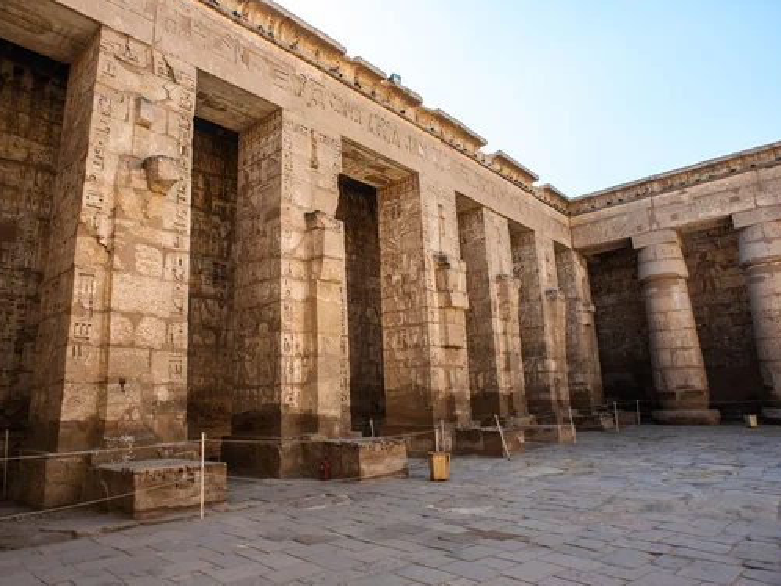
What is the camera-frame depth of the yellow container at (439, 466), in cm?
653.5
